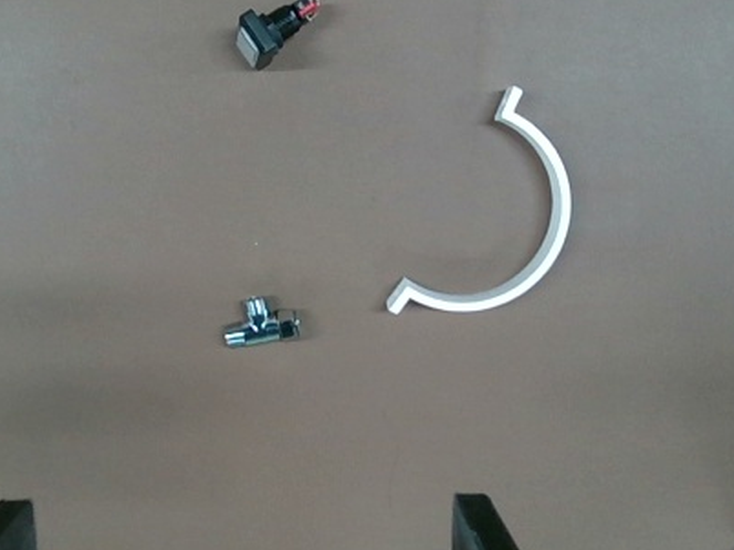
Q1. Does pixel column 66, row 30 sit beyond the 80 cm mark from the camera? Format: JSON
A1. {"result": false}

